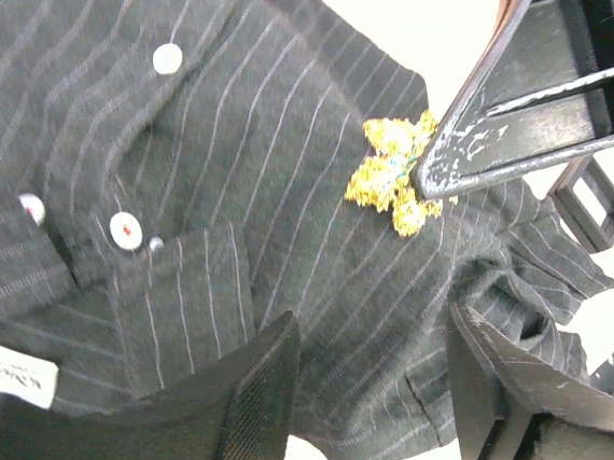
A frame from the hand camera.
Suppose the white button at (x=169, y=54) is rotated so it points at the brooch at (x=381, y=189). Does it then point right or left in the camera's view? Right.
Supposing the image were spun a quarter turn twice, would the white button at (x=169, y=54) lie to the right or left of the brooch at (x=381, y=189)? Right.
